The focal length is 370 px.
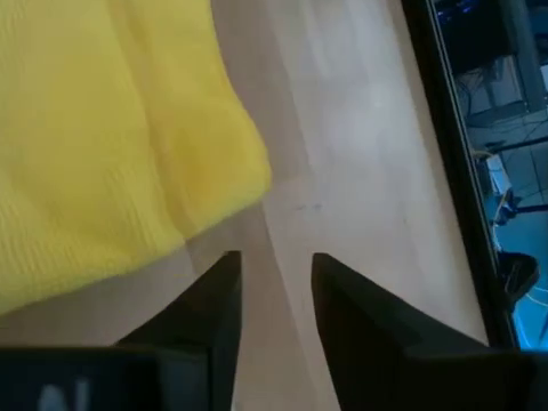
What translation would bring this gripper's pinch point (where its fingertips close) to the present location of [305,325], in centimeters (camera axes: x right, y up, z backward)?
(1.4, -4.5, -8.6)

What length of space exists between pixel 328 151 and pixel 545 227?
14.877 ft

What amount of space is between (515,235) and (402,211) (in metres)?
3.563

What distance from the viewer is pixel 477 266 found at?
378 millimetres

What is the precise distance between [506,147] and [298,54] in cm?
342.0

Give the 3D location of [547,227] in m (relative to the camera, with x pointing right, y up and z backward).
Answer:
(2.782, -0.228, -3.942)

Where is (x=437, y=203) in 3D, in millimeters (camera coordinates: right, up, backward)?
(144, 1, -336)

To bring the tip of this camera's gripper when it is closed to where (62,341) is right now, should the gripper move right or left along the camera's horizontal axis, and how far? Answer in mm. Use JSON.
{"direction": "left", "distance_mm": 72}

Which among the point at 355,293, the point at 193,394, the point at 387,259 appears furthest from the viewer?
the point at 387,259

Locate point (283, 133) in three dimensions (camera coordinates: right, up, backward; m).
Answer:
(0.005, 0.040, -0.206)

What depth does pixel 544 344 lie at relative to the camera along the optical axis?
11.556 feet

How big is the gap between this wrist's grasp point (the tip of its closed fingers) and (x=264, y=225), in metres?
0.077

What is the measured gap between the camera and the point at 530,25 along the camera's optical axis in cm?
252.0

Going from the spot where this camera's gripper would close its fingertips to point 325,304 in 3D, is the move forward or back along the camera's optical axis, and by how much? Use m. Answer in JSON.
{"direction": "back", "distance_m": 0.022}

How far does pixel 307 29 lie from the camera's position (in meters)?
0.237

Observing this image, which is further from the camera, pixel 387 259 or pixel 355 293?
pixel 387 259

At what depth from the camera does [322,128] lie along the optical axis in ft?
0.762

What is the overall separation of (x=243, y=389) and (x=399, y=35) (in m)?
0.310

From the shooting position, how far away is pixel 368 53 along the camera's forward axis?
288 millimetres

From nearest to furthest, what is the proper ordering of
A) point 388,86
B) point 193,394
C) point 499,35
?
1. point 193,394
2. point 388,86
3. point 499,35

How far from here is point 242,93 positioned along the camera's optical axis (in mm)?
188

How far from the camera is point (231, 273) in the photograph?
8.5cm

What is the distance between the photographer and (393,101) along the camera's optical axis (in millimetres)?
305

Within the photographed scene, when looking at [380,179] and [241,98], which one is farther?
[380,179]

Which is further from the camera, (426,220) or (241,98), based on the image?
(426,220)

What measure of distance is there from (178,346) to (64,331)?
8.4cm

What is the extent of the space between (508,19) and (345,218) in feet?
9.470
